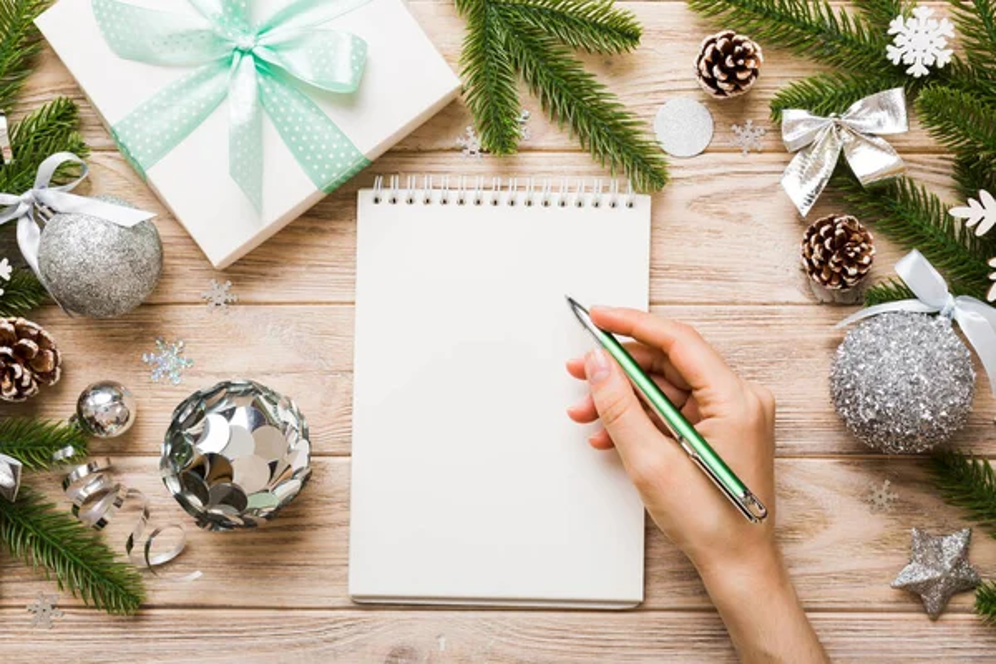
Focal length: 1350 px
In the real world, the longest dimension of the spiral notebook is about 21 cm.
The span of the silver glitter ornament ball at [236, 455] from edge to edge is 7 cm.
The estimated length of the mint green pen is 14 cm.
A gripper closing on the mint green pen needs an opening of about 1 cm.
